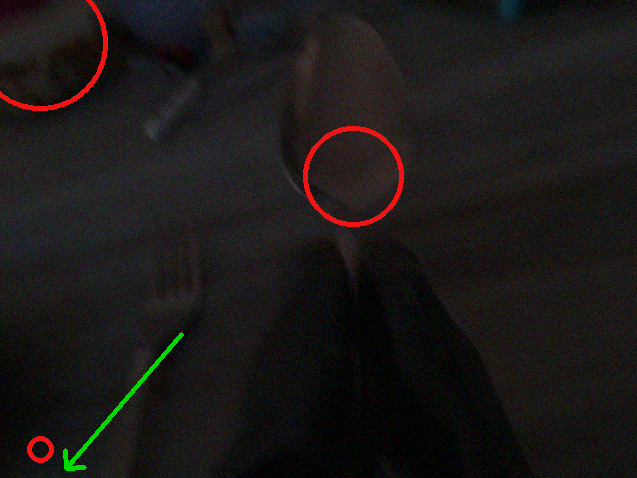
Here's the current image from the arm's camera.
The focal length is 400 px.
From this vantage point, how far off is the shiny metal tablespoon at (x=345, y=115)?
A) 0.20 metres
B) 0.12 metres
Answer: B) 0.12 metres
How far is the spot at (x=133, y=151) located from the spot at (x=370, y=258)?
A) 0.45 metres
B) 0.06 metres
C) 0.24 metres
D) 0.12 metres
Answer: C) 0.24 metres
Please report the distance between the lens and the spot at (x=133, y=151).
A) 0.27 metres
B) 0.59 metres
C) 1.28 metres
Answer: A) 0.27 metres
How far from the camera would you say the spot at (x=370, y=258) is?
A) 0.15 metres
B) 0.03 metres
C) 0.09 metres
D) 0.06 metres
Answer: C) 0.09 metres
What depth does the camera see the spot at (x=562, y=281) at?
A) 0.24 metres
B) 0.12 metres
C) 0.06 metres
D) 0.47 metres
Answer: B) 0.12 metres
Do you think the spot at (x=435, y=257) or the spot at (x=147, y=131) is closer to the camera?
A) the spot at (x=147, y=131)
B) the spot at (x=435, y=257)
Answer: B) the spot at (x=435, y=257)
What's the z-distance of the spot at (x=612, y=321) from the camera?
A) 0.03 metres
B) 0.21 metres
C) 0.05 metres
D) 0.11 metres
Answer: D) 0.11 metres
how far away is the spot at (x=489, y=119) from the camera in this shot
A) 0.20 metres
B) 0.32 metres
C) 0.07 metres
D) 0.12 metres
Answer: A) 0.20 metres
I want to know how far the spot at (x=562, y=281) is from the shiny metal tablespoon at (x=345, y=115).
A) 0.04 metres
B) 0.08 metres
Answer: B) 0.08 metres
